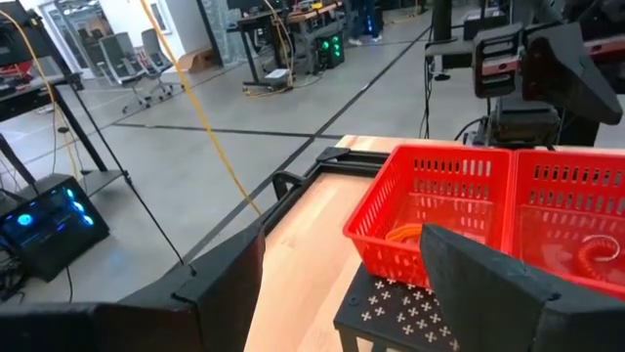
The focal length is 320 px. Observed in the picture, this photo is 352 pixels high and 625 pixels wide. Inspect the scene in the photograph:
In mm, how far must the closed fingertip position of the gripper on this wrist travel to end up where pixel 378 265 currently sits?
160

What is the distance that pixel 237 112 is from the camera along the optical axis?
3.845 meters

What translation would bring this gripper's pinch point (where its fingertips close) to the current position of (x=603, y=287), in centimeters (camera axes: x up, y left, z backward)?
(-3.9, -14.5, -5.9)

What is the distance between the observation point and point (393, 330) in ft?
0.753

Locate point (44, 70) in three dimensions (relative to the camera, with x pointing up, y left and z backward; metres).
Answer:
(0.752, 1.884, -2.178)

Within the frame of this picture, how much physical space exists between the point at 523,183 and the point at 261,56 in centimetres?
515.8

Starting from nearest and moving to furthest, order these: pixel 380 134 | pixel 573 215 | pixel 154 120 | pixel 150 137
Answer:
pixel 573 215 → pixel 380 134 → pixel 150 137 → pixel 154 120

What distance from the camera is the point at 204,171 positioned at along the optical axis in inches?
107.14

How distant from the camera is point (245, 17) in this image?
13.269 feet

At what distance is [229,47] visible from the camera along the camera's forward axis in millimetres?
5604

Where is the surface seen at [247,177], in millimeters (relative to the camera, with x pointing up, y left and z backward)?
(13, 528, -2476)

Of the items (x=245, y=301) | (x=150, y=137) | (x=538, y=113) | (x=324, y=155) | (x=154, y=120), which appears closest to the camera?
(x=245, y=301)

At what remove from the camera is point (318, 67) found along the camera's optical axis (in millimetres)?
4660

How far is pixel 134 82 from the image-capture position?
16.401 ft

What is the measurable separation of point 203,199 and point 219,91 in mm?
2994

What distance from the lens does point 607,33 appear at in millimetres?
232

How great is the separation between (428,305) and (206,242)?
184.7cm

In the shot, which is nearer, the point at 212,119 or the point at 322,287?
the point at 322,287

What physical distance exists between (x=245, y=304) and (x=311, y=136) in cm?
282.9

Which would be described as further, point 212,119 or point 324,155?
point 212,119

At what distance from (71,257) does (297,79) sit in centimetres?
345.9

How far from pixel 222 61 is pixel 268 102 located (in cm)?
240.8

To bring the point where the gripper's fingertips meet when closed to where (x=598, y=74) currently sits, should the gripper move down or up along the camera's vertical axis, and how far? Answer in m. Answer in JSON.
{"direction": "up", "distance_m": 0.085}

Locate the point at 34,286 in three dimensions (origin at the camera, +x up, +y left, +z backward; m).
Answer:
(-0.655, 1.704, -1.903)

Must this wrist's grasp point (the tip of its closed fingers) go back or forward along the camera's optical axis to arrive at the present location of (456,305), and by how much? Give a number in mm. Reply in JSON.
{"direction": "back", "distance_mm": 24}

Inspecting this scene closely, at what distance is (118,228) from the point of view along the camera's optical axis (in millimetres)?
2263

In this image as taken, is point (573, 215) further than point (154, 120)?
No
